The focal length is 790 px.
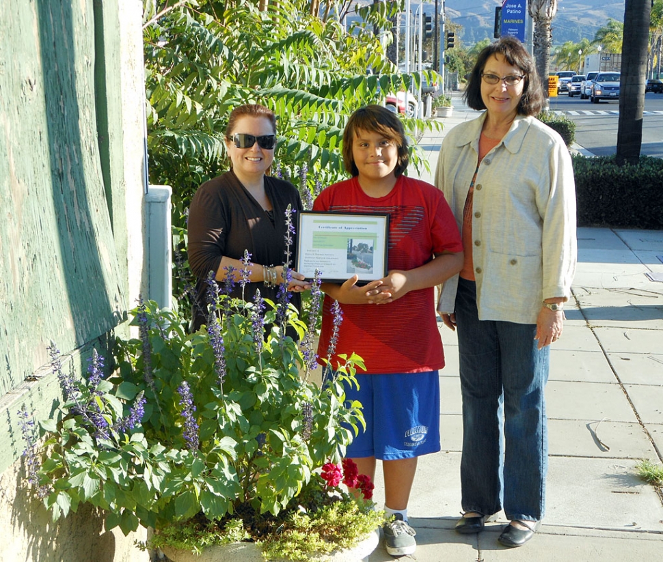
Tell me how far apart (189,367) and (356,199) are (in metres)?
1.11

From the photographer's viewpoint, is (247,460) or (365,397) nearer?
(247,460)

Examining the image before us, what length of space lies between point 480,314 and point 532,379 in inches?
14.9

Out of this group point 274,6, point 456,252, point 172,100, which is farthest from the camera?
point 274,6

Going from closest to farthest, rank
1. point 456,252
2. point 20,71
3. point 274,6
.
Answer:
1. point 20,71
2. point 456,252
3. point 274,6

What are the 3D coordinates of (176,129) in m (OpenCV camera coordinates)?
(-1.02, -0.99, 5.17)

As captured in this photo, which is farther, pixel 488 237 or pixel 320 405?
pixel 488 237

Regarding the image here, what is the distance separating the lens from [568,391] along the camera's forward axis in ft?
19.0

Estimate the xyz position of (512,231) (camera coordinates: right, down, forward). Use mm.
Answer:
(795, -219, 3477)

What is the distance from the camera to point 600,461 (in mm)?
4660

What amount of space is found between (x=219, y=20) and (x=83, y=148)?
14.2 feet

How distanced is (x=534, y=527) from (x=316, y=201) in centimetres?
187

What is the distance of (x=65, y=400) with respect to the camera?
2467 mm

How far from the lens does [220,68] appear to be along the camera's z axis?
5414 mm

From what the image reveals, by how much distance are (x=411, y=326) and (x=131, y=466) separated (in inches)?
58.4

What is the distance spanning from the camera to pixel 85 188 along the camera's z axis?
9.09ft

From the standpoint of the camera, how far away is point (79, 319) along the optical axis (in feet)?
8.59

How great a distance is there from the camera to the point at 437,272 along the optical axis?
3438 millimetres

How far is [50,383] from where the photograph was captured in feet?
7.75

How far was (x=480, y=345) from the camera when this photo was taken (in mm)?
3715

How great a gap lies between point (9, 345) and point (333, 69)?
4481 millimetres

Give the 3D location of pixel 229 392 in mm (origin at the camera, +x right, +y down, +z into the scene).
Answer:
(-344, 380, 2682)

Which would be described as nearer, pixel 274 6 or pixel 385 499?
pixel 385 499
